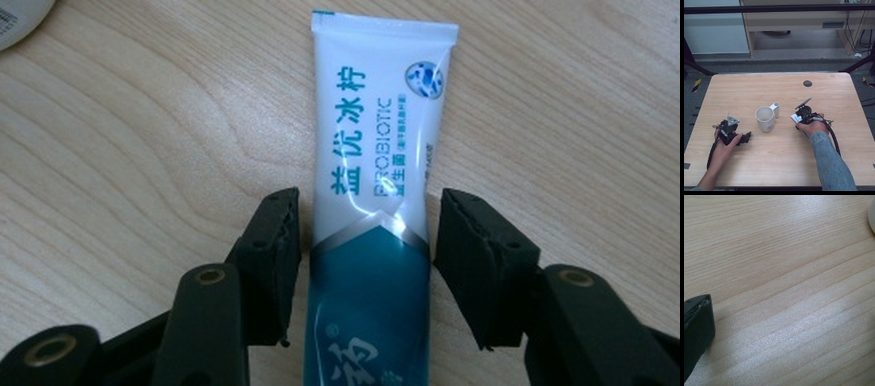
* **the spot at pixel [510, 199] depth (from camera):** 11 cm
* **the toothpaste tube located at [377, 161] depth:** 10 cm
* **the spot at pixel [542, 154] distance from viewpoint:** 12 cm
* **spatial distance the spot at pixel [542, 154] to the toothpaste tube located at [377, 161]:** 6 cm
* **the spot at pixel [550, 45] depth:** 12 cm
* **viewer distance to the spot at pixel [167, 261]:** 11 cm
